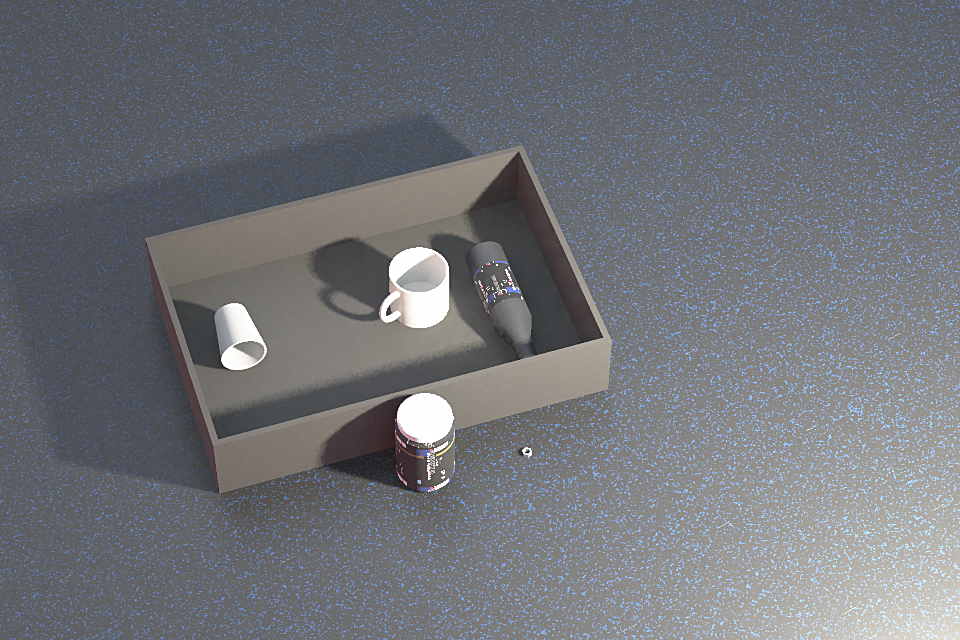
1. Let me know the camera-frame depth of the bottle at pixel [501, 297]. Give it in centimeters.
Approx. 388 cm
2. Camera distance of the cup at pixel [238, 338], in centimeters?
Approx. 382 cm
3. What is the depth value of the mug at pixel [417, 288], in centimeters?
Approx. 396 cm
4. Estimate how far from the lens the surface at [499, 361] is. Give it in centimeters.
Approx. 388 cm
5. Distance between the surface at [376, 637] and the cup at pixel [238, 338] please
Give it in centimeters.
Approx. 52 cm
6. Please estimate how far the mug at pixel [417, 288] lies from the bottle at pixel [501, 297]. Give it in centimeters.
Approx. 15 cm
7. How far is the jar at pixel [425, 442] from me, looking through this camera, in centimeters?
Approx. 364 cm
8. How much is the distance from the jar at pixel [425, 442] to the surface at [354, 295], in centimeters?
Approx. 40 cm
